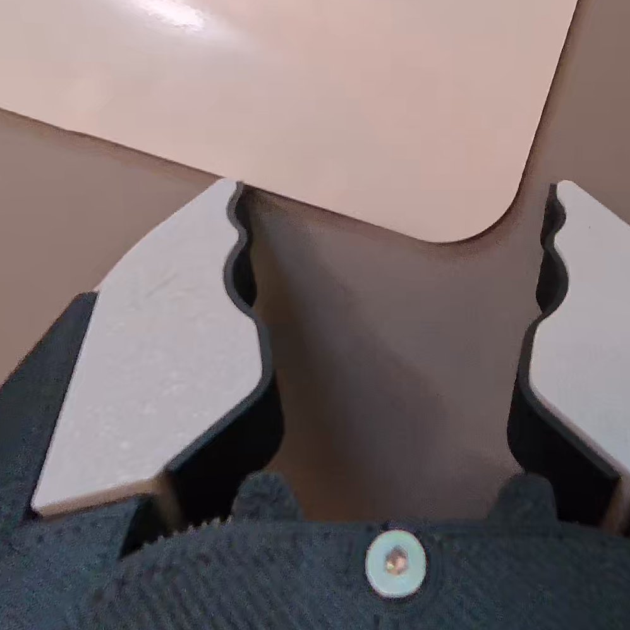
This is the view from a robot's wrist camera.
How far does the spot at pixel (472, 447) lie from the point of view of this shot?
0.149 meters
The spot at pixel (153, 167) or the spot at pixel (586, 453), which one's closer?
The spot at pixel (586, 453)
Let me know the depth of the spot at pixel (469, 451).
0.149 meters
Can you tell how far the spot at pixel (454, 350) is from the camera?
0.144 meters
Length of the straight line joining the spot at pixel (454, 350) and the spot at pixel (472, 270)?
0.023 meters
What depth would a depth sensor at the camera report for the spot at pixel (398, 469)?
0.153 meters
